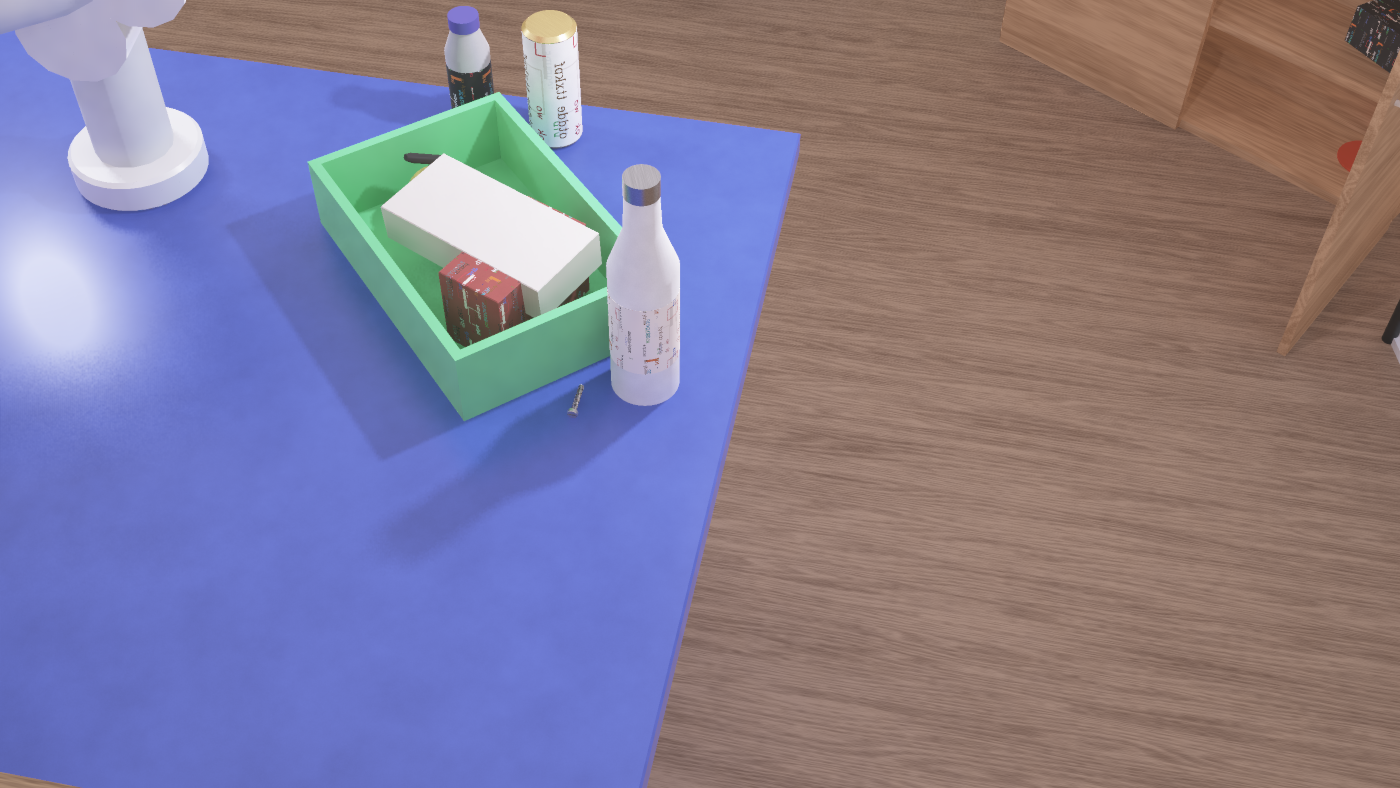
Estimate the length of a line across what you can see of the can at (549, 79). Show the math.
Actual size ≈ 5.1 cm
Edge pixels: (526, 81), (579, 77)
Size in pixels = √((579 − 526)² + (81 − 77)²) = 53 px
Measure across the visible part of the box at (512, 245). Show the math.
Actual size ≈ 18.7 cm
Edge pixels: (405, 187), (581, 283)
Size in pixels = √((581 − 405)² + (283 − 187)²) = 200 px
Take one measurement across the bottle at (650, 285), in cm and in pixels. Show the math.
Actual size ≈ 5.8 cm
Edge pixels: (607, 285), (679, 285)
Size in pixels = 679 − 607 = 72 px
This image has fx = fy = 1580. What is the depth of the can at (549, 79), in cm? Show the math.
Distance from the camera = focal length × actual size / size in pixels = 1580 × 5.1 / 53 = 152.0 cm
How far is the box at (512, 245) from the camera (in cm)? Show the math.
Distance from the camera = focal length × actual size / size in pixels = 1580 × 18.7 / 200 = 147.7 cm
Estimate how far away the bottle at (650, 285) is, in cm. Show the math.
Distance from the camera = focal length × actual size / size in pixels = 1580 × 5.8 / 72 = 127.3 cm
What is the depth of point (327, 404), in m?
1.36
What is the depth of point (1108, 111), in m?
2.71
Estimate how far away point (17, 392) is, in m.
1.37
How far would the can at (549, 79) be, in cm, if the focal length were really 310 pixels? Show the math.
Distance from the camera = focal length × actual size / size in pixels = 310 × 5.1 / 53 = 29.8 cm
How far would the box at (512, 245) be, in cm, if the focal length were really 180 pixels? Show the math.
Distance from the camera = focal length × actual size / size in pixels = 180 × 18.7 / 200 = 16.8 cm
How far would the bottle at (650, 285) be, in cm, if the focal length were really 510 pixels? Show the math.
Distance from the camera = focal length × actual size / size in pixels = 510 × 5.8 / 72 = 41.1 cm
